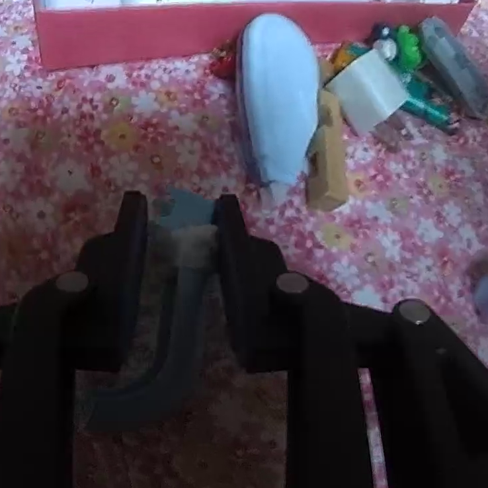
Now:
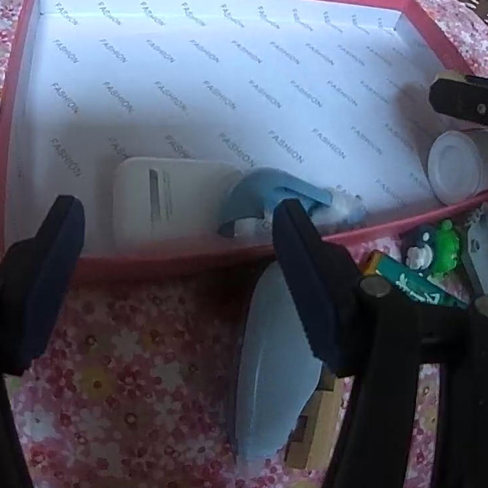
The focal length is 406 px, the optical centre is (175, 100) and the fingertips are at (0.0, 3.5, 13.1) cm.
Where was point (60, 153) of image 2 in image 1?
out of view
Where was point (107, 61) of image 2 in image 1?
out of view
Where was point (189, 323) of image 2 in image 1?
[196, 85]
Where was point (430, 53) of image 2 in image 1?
out of view
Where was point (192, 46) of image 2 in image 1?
out of view
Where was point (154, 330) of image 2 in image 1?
[167, 91]
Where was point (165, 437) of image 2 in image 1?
[189, 175]
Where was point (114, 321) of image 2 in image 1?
[132, 86]
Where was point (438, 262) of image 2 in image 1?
[403, 55]
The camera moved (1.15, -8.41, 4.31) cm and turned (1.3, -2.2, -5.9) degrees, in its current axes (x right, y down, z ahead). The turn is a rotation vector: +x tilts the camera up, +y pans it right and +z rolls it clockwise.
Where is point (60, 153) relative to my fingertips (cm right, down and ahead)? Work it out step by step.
In image 1: out of view, so can't triangulate
Depth ≈ 17.7 cm
Right of the camera ≈ -5.2 cm
Down from the camera ≈ 2.4 cm
Offset = (right, down, depth) - fingertips = (-5.2, 2.4, 17.7) - (0.0, 3.5, 13.1) = (-5.2, -1.1, 4.6) cm
Between the fingers? no
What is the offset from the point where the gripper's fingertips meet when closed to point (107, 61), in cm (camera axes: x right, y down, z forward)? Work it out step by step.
In image 1: out of view, so can't triangulate
Depth ≈ 22.1 cm
Right of the camera = (x - centre x) · depth / focal length = (107 - 175) · 22.1 / 406 = -3.7 cm
Down from the camera = (y - centre y) · depth / focal length = (61 - 100) · 22.1 / 406 = -2.1 cm
Offset = (right, down, depth) - fingertips = (-3.7, -2.1, 22.1) - (0.0, 3.5, 13.1) = (-3.7, -5.6, 9.0) cm
Between the fingers? no
